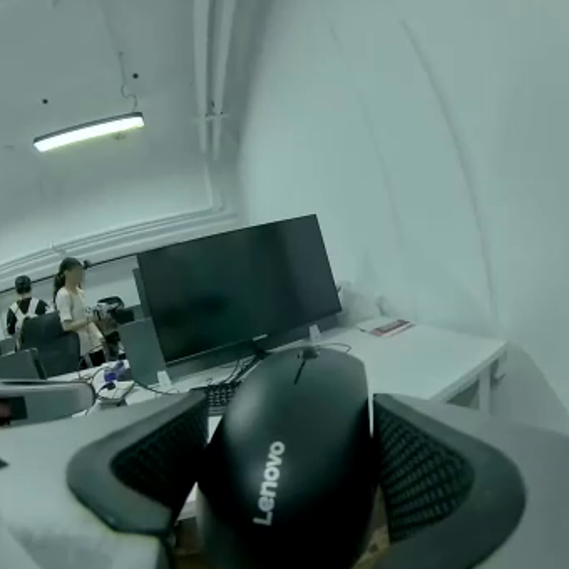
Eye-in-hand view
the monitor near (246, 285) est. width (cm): 34.6
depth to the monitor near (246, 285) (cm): 77.1
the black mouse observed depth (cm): 7.1
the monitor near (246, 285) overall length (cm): 58.9
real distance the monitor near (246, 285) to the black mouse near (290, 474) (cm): 71.4
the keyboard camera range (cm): 61.9
